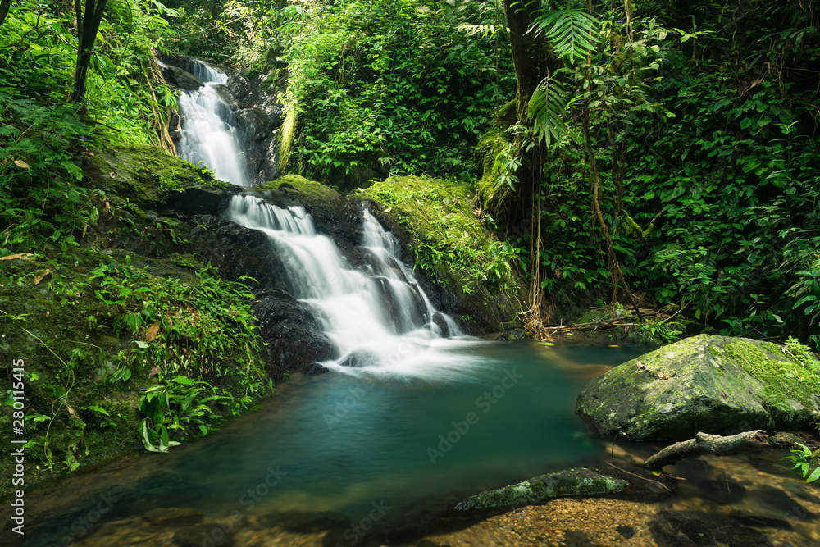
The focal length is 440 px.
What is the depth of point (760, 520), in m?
2.322
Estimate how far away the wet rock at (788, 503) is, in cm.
247.9
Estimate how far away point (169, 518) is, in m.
2.377
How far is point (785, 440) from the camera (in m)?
3.115
